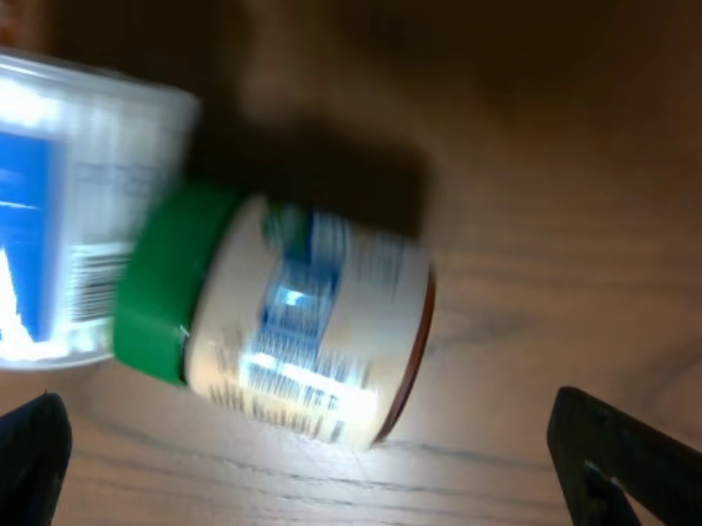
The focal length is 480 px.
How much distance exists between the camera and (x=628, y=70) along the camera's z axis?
0.167m

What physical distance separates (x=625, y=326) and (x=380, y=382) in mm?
118

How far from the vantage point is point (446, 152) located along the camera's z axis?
17.6 cm

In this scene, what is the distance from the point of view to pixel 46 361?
133 mm

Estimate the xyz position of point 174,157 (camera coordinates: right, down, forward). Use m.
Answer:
(-0.055, -0.033, 0.143)

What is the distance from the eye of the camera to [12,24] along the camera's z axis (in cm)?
16.7

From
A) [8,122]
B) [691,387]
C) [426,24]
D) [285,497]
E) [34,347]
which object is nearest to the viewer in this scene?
[8,122]

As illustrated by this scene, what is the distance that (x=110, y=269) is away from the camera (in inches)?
5.45

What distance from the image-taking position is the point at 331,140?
17.6 centimetres

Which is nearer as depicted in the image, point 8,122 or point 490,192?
point 8,122

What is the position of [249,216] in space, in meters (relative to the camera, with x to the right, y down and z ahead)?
(-0.028, -0.013, 0.127)

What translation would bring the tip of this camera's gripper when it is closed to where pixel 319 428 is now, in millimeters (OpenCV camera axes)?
(2, 10, 33)

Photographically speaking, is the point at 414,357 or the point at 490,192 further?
the point at 490,192

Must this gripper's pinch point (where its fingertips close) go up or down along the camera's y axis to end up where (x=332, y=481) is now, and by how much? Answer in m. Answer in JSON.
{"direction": "down", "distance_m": 0.063}

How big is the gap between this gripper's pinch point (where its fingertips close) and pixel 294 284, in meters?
0.039

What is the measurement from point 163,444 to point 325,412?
0.126 m

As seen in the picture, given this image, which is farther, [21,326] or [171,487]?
[171,487]

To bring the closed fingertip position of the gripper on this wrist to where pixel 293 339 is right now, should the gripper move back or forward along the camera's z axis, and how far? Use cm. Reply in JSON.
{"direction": "forward", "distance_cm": 2.4}

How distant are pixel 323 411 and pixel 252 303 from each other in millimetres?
34

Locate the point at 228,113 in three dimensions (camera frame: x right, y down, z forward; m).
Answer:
(-0.046, -0.056, 0.174)

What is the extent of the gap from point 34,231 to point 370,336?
0.093 m

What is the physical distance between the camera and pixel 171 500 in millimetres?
218

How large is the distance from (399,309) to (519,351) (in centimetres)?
9.2

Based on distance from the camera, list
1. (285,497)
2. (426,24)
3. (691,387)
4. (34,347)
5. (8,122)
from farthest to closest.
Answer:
1. (285,497)
2. (691,387)
3. (426,24)
4. (34,347)
5. (8,122)

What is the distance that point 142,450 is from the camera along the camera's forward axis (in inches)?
8.34

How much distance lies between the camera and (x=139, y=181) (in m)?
0.134

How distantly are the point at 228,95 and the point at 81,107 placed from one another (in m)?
0.065
